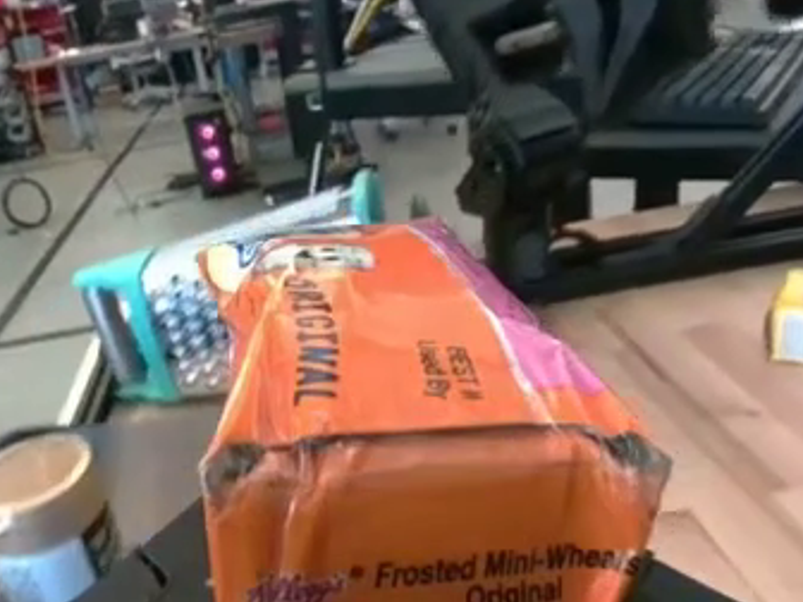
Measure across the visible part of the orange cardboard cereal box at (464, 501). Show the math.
Real size ≈ 3.9 cm
Edge pixels: (204, 501), (660, 501)
Size in the image = 660 − 204 = 456 px
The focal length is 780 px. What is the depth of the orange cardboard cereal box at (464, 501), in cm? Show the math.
Depth = focal length × real size ÷ size in the image = 780 × 3.9 ÷ 456 = 6.7 cm
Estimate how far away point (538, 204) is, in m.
0.64
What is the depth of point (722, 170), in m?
0.82
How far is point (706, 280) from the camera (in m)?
0.66
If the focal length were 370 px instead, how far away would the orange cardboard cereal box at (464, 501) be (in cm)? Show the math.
Depth = focal length × real size ÷ size in the image = 370 × 3.9 ÷ 456 = 3.2 cm
